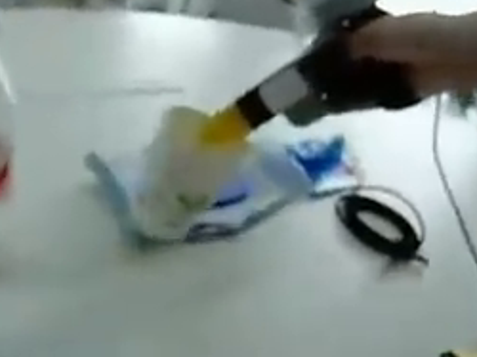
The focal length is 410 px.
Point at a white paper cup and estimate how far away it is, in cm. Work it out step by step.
Position in the image: (186, 172)
Edge pixels: (144, 155), (214, 198)
Span in the image = sqrt((214 - 144)^2 + (198 - 155)^2) = 82 px
Real span ≈ 5.9 cm
Depth = focal length * real span / span in the image = 410 * 5.9 / 82 = 29.5 cm
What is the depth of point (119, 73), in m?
0.654
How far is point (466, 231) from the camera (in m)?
0.504
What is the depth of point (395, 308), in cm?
33.7
